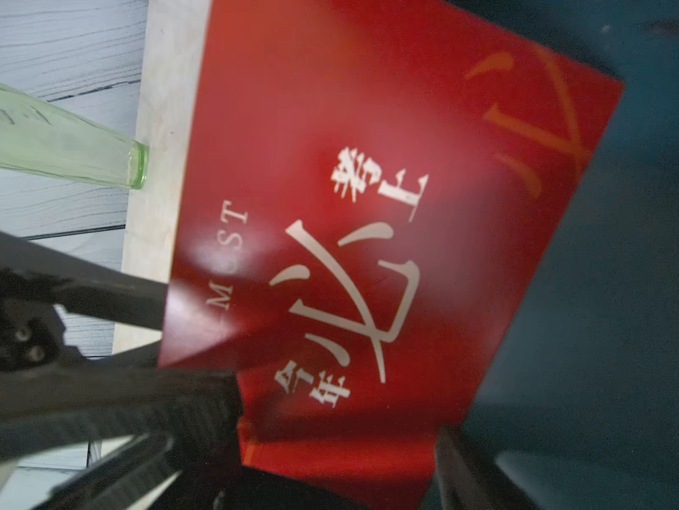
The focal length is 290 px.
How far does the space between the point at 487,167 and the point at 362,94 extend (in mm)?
32

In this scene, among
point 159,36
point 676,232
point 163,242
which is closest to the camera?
point 676,232

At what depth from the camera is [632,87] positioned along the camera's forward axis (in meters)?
0.063

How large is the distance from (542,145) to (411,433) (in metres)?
0.079

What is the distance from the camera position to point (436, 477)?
0.088m

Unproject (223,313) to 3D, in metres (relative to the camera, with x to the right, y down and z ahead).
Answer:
(-0.030, 0.014, 0.073)

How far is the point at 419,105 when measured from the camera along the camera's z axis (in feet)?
0.203

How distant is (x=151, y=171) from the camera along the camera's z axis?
0.369 meters

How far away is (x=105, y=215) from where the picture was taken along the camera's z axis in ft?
1.541

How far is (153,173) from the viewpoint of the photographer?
14.37 inches

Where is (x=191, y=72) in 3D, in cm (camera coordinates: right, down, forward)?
(-15.0, -17.2, 29.6)

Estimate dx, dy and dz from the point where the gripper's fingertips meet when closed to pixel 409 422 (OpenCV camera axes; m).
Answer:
(0.020, -0.007, -0.010)

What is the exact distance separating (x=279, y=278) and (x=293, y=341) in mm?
17

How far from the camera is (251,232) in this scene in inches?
2.69

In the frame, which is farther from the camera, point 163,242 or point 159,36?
point 159,36

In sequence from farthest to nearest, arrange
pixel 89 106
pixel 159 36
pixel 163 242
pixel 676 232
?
1. pixel 89 106
2. pixel 159 36
3. pixel 163 242
4. pixel 676 232

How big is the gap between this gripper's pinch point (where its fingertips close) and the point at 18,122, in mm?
422

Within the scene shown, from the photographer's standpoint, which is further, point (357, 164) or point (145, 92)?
point (145, 92)

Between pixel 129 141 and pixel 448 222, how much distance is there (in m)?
0.444

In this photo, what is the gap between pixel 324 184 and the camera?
0.066m

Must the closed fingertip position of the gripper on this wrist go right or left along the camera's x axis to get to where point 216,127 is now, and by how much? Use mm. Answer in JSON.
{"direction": "left", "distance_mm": 27}

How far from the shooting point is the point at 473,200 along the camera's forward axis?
0.220ft

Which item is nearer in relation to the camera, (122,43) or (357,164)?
(357,164)

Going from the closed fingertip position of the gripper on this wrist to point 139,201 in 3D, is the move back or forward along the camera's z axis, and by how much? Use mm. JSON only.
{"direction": "forward", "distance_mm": 306}

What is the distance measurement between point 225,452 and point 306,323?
43 mm

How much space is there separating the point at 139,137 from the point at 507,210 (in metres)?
0.510

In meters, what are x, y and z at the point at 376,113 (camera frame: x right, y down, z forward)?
(0.008, -0.028, 0.062)
